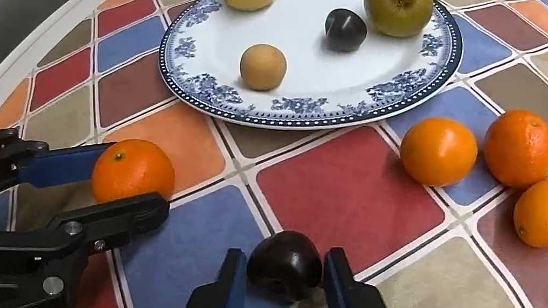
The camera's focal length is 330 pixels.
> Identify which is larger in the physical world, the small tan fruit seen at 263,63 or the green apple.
green apple
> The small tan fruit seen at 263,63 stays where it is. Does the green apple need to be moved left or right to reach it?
left
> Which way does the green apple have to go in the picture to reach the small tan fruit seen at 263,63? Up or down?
down
